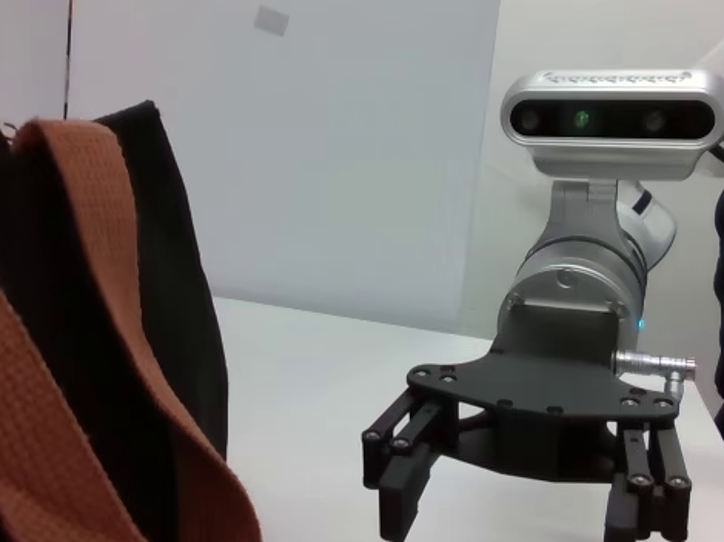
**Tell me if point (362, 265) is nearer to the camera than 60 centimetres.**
no

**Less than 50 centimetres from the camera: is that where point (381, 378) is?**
no

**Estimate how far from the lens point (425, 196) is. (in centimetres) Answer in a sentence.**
From where the picture was taken, point (425, 196) is about 89.3 centimetres away.

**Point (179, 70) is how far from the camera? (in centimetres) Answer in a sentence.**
Along the camera's viewing axis, point (179, 70) is 88.8 centimetres out.

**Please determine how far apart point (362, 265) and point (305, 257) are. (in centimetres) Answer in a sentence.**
A string stretched from point (362, 265) to point (305, 257) would measure 5.6 centimetres.

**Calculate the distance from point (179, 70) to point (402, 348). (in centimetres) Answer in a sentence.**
The segment joining point (179, 70) and point (402, 348) has a length of 34.1 centimetres.

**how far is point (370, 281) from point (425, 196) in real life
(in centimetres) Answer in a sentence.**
Measured in 3D, the distance from point (425, 196) to point (370, 281) is 9.8 centimetres.

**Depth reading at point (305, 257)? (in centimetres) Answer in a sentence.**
From the lens, point (305, 257) is about 91.2 centimetres away.

